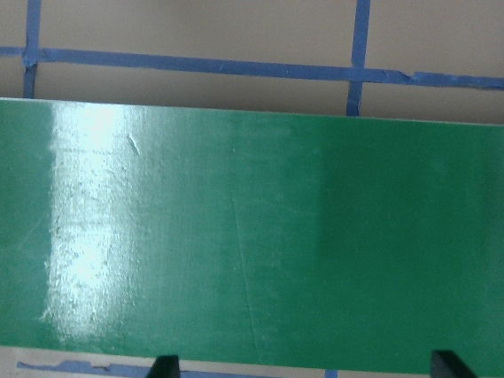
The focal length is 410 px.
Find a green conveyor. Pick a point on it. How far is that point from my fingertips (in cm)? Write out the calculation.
Where the fingertips would meet: pixel (302, 360), depth ≈ 16.0 cm
Green conveyor: pixel (297, 231), depth ≈ 24.6 cm
Forward = object depth - fingertip depth = 24.6 - 16.0 = 8.6 cm
Right of the fingertips ≈ 0.3 cm
Down from the fingertips ≈ -4.6 cm
Total distance = √(forward² + right² + down²) = √(8.6² + 0.3² + (-4.6)²) = 9.8 cm
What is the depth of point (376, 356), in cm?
24.6
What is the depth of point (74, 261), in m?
0.251
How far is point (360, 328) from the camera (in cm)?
24.7
